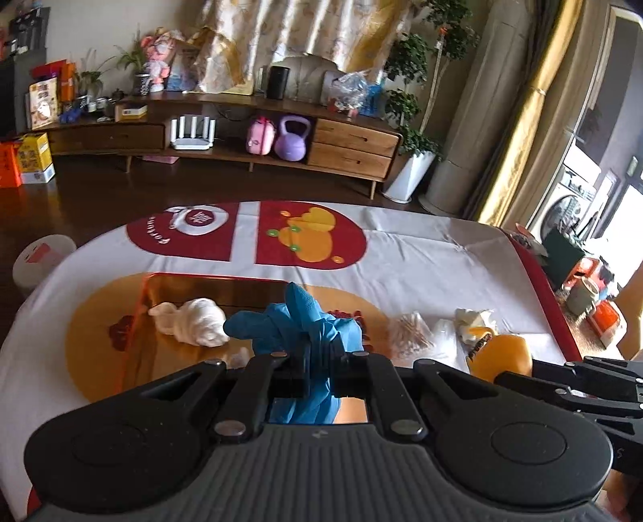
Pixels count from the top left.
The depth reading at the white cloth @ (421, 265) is 578 millimetres.
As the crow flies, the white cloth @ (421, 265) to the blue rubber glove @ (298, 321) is 480 millimetres.
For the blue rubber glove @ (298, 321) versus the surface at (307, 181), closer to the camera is the blue rubber glove @ (298, 321).
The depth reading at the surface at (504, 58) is 1218 millimetres.
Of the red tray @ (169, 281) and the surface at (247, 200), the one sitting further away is the surface at (247, 200).
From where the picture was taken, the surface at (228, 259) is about 463 millimetres away.
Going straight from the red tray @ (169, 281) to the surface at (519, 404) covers 364 millimetres.
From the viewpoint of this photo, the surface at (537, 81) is 1150 millimetres away.
